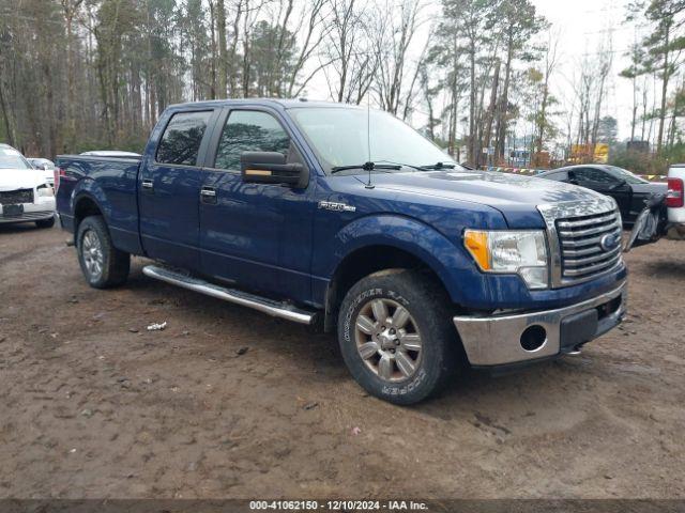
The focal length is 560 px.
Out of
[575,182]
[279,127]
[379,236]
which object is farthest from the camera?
[575,182]

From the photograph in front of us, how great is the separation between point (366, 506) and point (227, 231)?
2541 mm

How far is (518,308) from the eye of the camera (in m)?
3.06

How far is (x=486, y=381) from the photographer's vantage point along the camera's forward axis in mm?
3920

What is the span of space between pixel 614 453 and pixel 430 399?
3.37ft

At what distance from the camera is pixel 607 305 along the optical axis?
3525 mm

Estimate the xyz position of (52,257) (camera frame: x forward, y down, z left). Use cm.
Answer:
(839, 1, 435)

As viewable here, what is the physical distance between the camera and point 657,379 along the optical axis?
3.99 m

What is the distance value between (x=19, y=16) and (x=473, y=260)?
32666 mm

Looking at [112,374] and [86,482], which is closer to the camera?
[86,482]

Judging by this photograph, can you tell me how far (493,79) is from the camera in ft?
120

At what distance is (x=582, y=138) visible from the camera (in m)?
40.3

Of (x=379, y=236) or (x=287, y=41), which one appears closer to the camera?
(x=379, y=236)

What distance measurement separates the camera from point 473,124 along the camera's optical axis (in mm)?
41969

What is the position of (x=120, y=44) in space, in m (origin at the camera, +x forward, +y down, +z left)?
(33.03, -12.56, 13.12)

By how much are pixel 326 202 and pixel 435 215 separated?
0.82m

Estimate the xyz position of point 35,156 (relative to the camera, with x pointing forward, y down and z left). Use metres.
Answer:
(39.34, -7.04, 21.59)

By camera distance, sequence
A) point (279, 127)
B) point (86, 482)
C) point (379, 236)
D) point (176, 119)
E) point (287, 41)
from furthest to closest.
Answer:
point (287, 41) → point (176, 119) → point (279, 127) → point (379, 236) → point (86, 482)

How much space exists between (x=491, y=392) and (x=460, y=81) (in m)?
39.3

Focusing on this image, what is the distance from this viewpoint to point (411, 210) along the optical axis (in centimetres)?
329

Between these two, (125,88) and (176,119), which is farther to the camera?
(125,88)

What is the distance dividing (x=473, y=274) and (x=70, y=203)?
16.9 ft

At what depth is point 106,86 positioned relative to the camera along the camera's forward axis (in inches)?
1277
